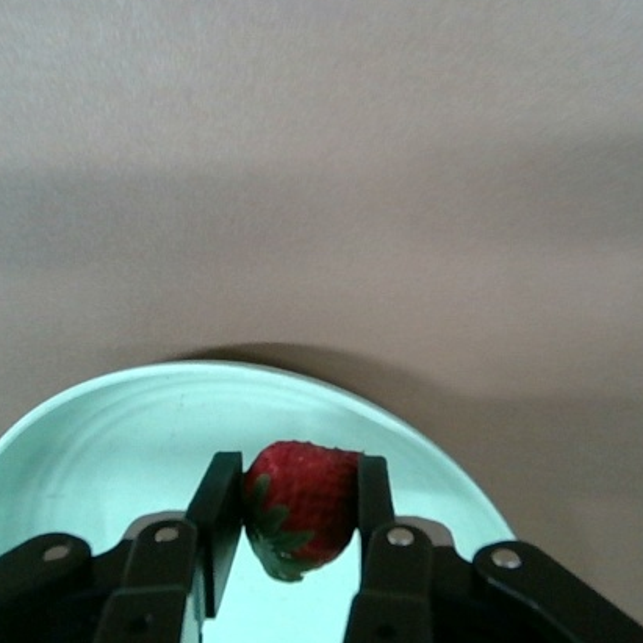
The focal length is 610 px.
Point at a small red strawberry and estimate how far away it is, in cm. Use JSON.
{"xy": [298, 481], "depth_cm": 14.4}
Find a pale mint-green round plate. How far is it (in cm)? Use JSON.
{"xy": [118, 449], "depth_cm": 20.7}
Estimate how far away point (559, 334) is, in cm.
17.8
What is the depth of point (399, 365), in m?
0.188
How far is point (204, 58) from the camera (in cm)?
17.0
